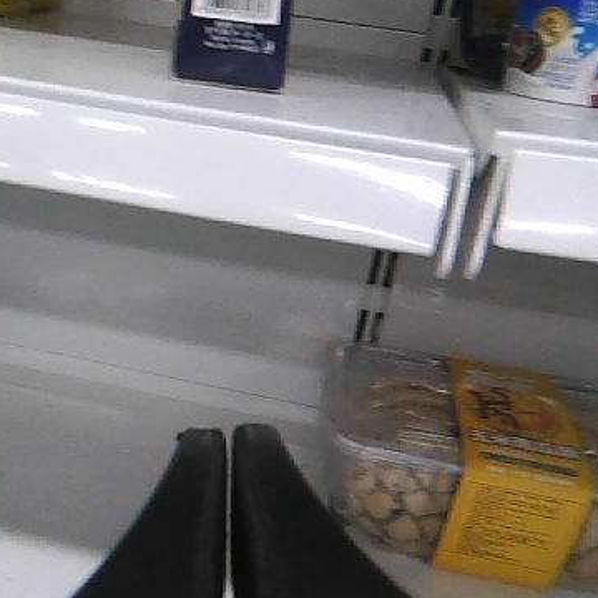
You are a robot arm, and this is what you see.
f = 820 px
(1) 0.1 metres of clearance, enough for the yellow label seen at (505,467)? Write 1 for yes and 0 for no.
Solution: 1
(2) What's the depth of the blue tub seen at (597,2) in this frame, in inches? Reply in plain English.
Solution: From where the picture was taken, the blue tub seen at (597,2) is about 13.3 inches away.
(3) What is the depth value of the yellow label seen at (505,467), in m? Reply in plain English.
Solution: From where the picture was taken, the yellow label seen at (505,467) is about 0.467 metres away.
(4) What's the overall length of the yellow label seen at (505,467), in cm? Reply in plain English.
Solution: In the real world, the longest dimension of the yellow label seen at (505,467) is about 14.5 centimetres.
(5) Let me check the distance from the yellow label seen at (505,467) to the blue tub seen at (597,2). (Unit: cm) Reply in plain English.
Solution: The vector from the yellow label seen at (505,467) to the blue tub seen at (597,2) has a length of 25.6 centimetres.
